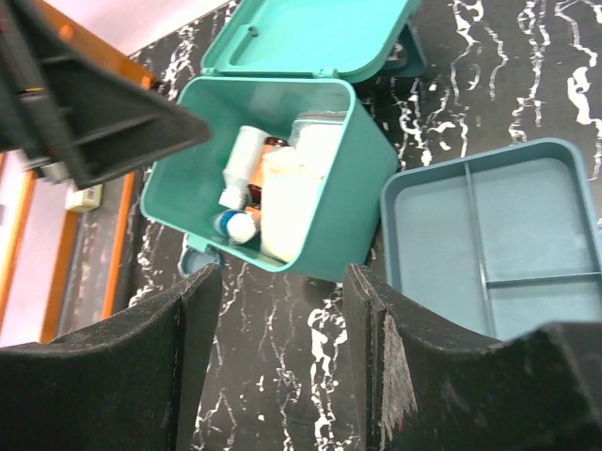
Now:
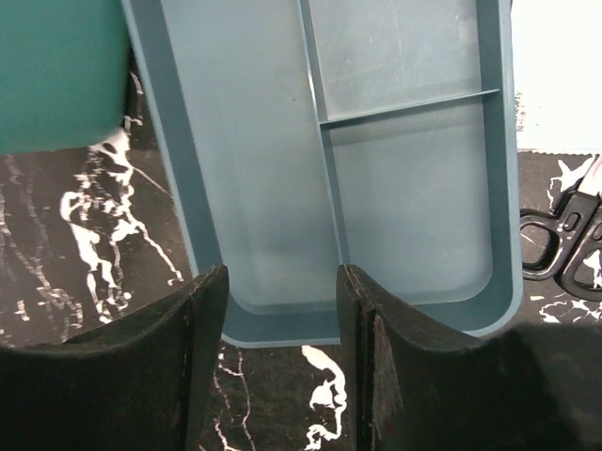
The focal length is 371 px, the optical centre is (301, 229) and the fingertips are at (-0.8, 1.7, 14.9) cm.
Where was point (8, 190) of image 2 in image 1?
[281, 303]
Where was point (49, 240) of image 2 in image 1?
[295, 337]
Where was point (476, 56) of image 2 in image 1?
[586, 255]
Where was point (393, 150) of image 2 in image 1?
[534, 305]
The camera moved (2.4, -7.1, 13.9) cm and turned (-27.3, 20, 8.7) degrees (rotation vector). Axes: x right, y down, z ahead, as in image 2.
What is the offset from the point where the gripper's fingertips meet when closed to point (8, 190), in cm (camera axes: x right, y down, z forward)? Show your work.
Same point in image 1: (281, 303)
Lens distortion: small
With the camera's turn undone = (281, 303) rotated by (27.3, -20, -8.7) degrees = (138, 133)
Disparity in x = 138 - 8 = 130 px
Pixels from centre = 138 - 301 = -163 px
Depth = (focal length * move right - pixels from centre * move ahead) / disparity = (371 * 2.4 - (-163) * 13.9) / 130 = (890.4 - (-2265.7)) / 130 = 3156.1 / 130 = 24.3 cm
Right of the camera: about -19.4 cm
Down from the camera: about -2.6 cm
Offset = (right, down, depth) - fingertips = (-19.4, -2.6, 24.3) - (-0.8, 1.7, 14.9) = (-18.6, -4.3, 9.4) cm
Between the fingers? no
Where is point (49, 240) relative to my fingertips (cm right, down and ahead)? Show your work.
Same point in image 1: (295, 337)
Lens distortion: small
With the camera's turn undone = (295, 337) rotated by (27.3, -20, -8.7) degrees = (162, 167)
Disparity in x = 162 - 49 = 113 px
Pixels from centre = 162 - 301 = -139 px
Depth = (focal length * move right - pixels from centre * move ahead) / disparity = (371 * 2.4 - (-139) * 13.9) / 113 = (890.4 - (-1932.1)) / 113 = 2822.5 / 113 = 25.0 cm
Right of the camera: about -17.2 cm
Down from the camera: about 0.8 cm
Offset = (right, down, depth) - fingertips = (-17.2, 0.8, 25.0) - (-0.8, 1.7, 14.9) = (-16.4, -0.9, 10.1) cm
Between the fingers? no
